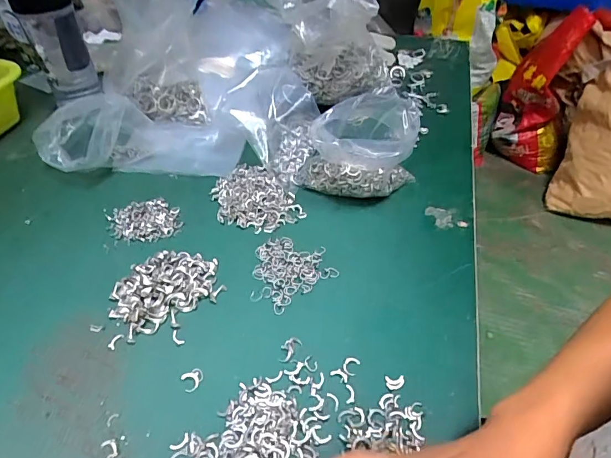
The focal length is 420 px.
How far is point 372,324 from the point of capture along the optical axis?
1.246 feet

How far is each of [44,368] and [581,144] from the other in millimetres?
1624

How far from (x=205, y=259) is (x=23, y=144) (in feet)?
1.08

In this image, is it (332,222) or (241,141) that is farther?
(241,141)

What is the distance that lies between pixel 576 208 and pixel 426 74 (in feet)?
3.66

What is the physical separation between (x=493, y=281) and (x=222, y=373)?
118.4cm

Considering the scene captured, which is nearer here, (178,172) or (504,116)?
(178,172)

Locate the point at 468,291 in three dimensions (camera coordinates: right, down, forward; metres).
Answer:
(0.154, 0.059, 0.401)

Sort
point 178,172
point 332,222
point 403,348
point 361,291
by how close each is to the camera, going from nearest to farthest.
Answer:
1. point 403,348
2. point 361,291
3. point 332,222
4. point 178,172

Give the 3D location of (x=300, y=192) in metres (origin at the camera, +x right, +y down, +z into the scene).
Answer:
(-0.006, -0.043, 0.494)

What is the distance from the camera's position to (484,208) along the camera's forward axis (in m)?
1.56

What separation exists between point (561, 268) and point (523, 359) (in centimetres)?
42.5

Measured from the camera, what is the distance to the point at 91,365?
1.143 feet

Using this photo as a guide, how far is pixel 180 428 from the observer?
0.31 meters

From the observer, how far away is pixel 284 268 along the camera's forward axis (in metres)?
0.41

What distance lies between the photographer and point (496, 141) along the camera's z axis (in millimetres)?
1735

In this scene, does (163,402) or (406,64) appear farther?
(406,64)

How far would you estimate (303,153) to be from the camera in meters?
0.53

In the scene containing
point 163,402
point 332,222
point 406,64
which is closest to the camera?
point 163,402

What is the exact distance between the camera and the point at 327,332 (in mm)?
367

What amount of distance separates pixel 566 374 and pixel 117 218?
0.43m

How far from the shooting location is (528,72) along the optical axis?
5.022 ft

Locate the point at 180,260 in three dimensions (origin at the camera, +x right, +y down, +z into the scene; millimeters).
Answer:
(-122, 31, 411)
